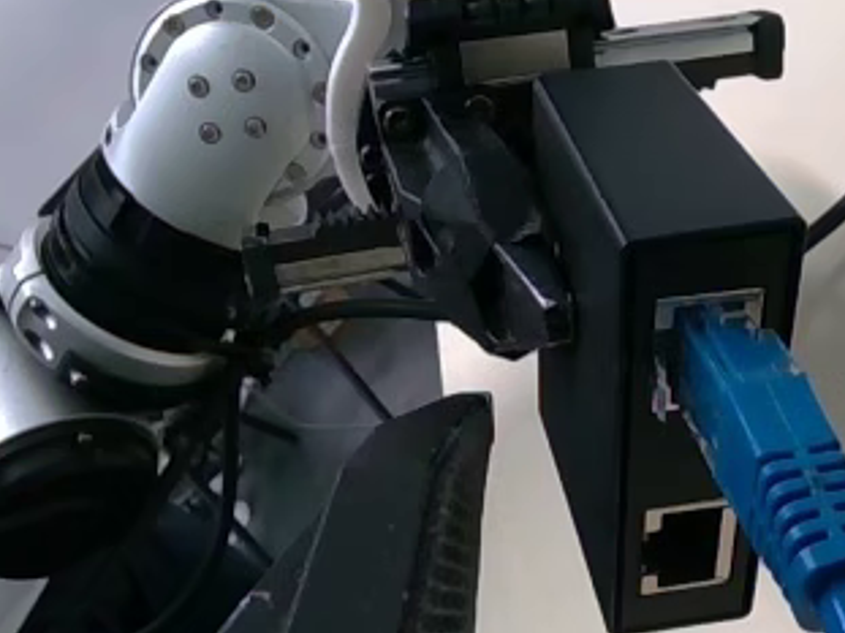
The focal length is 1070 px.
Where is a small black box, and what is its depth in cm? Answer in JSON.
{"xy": [661, 207], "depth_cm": 11.9}
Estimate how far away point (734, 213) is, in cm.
11.8
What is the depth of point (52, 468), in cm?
29.3
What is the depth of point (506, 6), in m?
0.18
